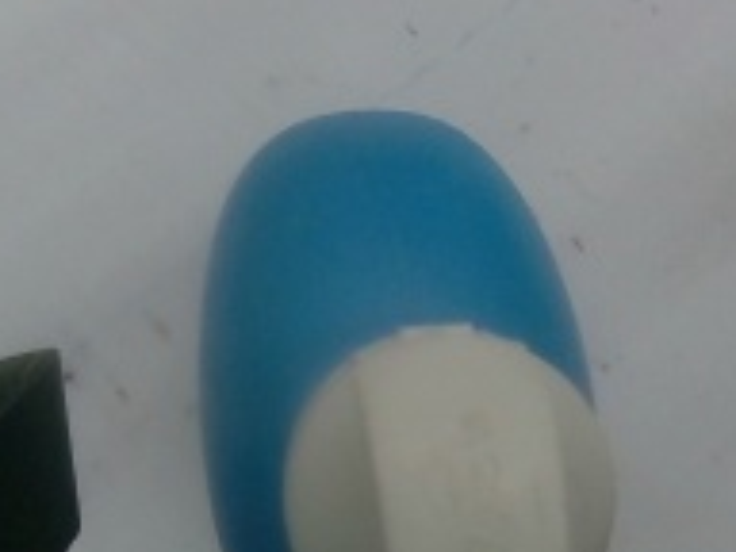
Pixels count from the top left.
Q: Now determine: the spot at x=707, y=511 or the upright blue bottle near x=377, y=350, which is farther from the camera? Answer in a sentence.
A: Ranking the spot at x=707, y=511 and the upright blue bottle near x=377, y=350 by depth, the farther comes out as the spot at x=707, y=511.
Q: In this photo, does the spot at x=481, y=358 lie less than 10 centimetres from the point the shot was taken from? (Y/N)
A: Y
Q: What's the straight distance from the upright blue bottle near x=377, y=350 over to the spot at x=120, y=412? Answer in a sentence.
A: From the upright blue bottle near x=377, y=350 to the spot at x=120, y=412 it is 19.5 centimetres.
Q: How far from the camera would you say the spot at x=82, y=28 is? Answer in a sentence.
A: Judging by eye, the spot at x=82, y=28 is 26.4 centimetres from the camera.
